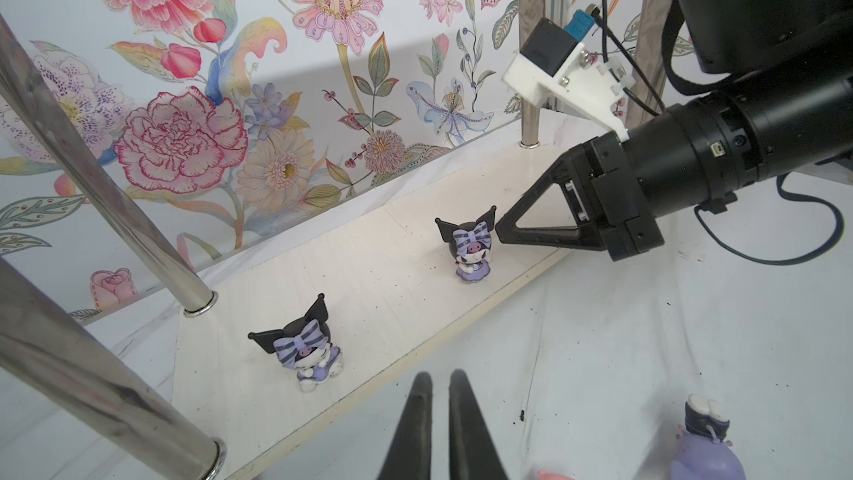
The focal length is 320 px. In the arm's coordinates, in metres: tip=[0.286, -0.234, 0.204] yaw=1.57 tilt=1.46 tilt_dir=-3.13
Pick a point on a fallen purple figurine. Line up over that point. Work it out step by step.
Fallen purple figurine: pixel (706, 454)
Going straight down, the gripper lands: below the image
Gap right in the image ≈ 0.153 m
Gap up in the image ≈ 0.039 m
Image right, in the arm's axes = (cos(yaw), sin(yaw)) = (cos(1.57), sin(1.57)) = (0.001, 1.000)
Image up, in the arm's axes = (-sin(yaw), cos(yaw)) = (-1.000, 0.001)
Move = gap right · image right + gap up · image up = 0.153 · (0.001, 1.000) + 0.039 · (-1.000, 0.001) = (-0.039, 0.153) m
Goal = tip + move = (0.286, -0.234) + (-0.039, 0.153) = (0.247, -0.081) m
Length of the move = √((-0.039)² + 0.153²) = 0.158 m
Already lined up (within 0.02 m)? 0.158 ≥ 0.02, so no
